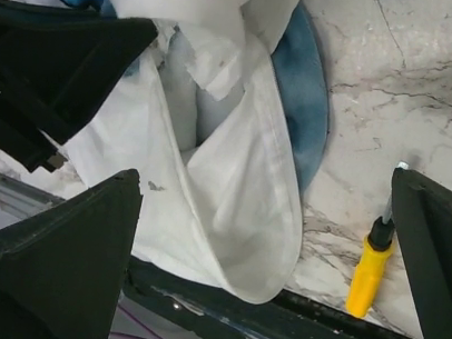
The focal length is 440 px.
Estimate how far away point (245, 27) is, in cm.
23.4
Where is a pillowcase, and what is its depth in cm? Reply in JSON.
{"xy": [215, 75], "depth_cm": 23.1}
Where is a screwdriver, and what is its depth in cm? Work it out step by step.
Pixel: (371, 269)
Endpoints: (363, 250), (388, 260)
Span in pixels = √((388 - 363)² + (260 - 250)²) = 27 px
True span ≈ 1.7 cm
Distance from the camera = focal length × true span / span in pixels = 440 × 1.7 / 27 = 27.7 cm
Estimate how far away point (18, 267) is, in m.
0.079
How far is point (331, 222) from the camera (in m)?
0.308
